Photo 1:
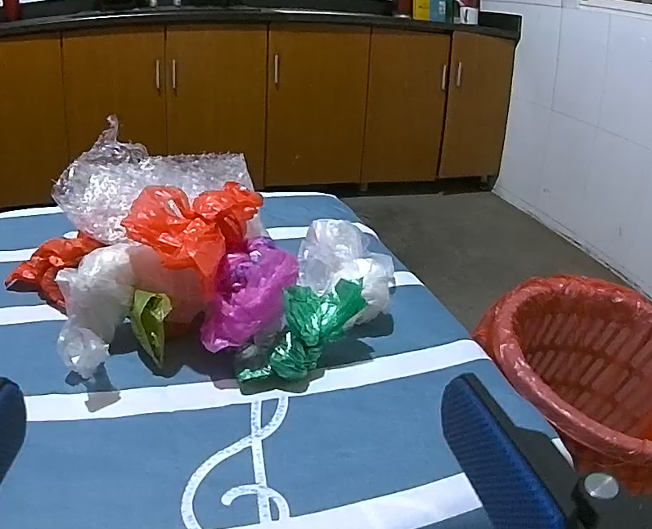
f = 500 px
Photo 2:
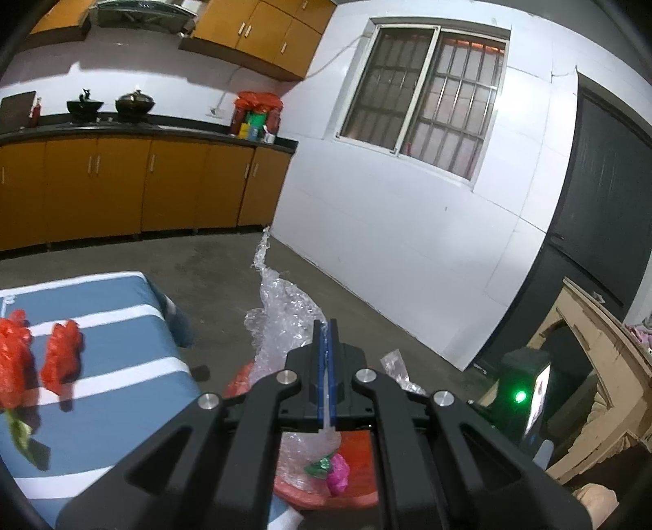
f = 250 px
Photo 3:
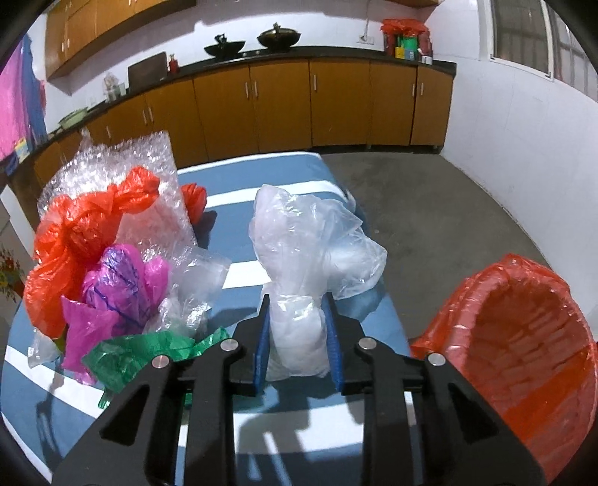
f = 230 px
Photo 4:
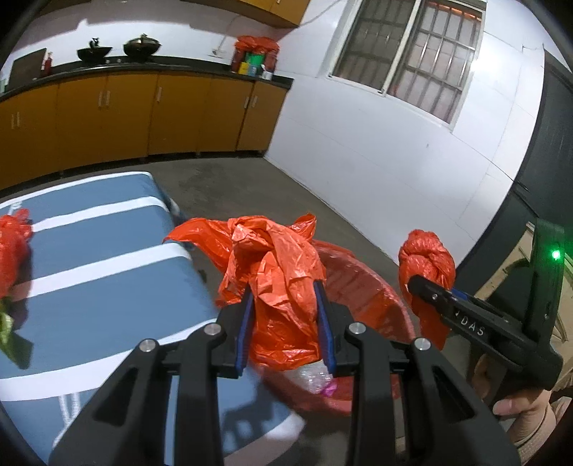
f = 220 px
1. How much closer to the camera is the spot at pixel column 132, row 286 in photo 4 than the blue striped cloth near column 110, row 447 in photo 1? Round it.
3 inches
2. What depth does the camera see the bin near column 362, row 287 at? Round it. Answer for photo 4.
15 inches
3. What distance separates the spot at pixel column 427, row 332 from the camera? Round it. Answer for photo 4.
7 inches
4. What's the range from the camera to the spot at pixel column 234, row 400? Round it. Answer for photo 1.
13 inches
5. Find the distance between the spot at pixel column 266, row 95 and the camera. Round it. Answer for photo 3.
49 inches
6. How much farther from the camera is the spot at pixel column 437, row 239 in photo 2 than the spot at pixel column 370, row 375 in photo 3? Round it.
49 inches
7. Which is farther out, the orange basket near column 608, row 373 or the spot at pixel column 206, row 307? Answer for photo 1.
the orange basket near column 608, row 373
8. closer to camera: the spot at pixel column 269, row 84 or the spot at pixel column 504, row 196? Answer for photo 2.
the spot at pixel column 504, row 196
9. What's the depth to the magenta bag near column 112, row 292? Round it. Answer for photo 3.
4 inches
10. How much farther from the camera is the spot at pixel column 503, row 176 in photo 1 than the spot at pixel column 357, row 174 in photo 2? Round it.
28 inches
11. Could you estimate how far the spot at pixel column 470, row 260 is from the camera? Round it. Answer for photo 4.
41 inches
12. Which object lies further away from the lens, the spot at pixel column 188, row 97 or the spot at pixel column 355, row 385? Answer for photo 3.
the spot at pixel column 188, row 97
